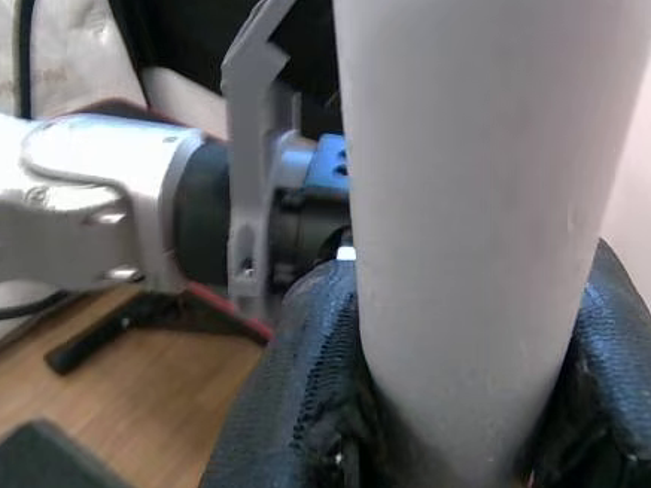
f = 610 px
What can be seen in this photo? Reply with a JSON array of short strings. ["smooth white tapered object", "dark textured gripper fingers", "silver and black robot arm part", "grey bracket", "blue part with dark holes", "black bar", "red edging", "black cable", "brown wood-look surface"]
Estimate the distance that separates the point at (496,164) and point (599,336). about 0.9 in
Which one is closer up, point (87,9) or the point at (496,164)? the point at (496,164)
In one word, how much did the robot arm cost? Unknown
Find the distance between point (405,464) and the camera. about 2.7 in
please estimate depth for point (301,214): about 7.3 in
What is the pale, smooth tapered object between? The two dark gripper fingers
